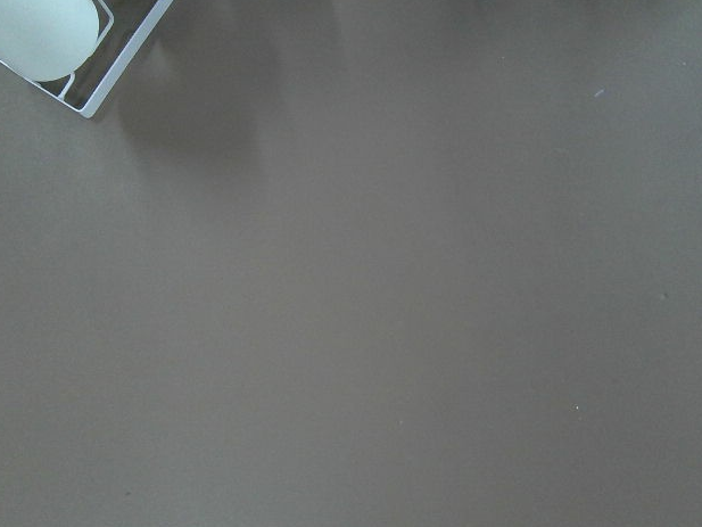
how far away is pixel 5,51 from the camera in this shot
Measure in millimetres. 349 millimetres
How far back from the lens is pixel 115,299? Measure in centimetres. 42.9 centimetres
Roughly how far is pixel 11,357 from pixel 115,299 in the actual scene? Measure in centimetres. 9.7 centimetres
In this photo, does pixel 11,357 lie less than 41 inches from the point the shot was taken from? yes
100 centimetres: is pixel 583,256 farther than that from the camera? no
